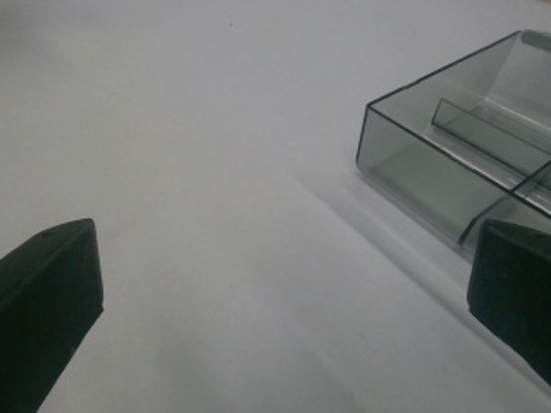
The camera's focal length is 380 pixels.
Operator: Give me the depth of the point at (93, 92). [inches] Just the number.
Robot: 9.8
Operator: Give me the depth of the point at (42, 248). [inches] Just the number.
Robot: 2.7
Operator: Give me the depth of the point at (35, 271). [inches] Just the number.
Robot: 2.4
